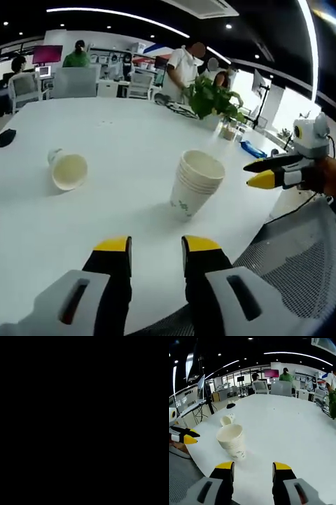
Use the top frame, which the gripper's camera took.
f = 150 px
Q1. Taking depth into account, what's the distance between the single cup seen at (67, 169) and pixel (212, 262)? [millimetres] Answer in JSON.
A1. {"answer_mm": 257}

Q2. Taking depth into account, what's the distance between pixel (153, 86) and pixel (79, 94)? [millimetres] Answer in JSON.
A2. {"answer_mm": 2241}

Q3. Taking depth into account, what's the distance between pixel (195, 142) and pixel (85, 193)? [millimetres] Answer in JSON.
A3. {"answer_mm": 473}

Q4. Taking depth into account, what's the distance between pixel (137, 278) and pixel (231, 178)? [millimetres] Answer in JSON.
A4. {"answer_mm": 393}

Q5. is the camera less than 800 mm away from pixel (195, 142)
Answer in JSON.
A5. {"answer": true}

